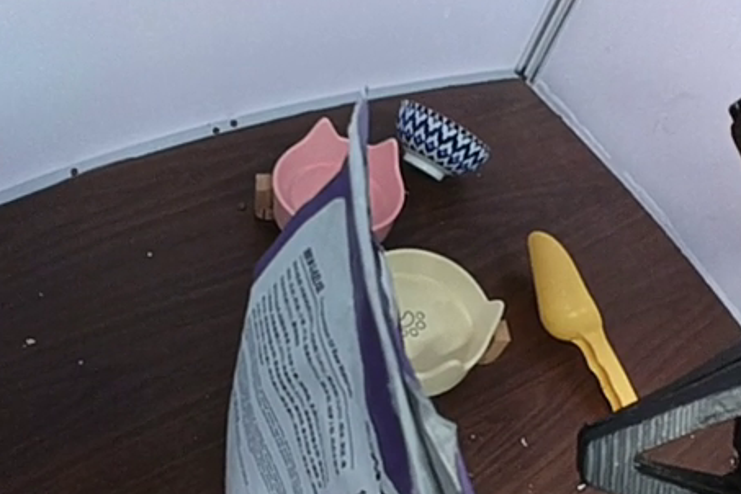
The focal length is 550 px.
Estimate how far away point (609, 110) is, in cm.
77.7
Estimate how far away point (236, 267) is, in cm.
48.6
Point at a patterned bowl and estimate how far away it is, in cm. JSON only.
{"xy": [444, 139], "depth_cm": 54.3}
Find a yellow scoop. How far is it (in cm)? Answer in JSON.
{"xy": [573, 303], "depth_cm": 51.3}
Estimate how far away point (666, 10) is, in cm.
63.0
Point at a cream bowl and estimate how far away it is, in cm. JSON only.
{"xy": [447, 319], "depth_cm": 49.1}
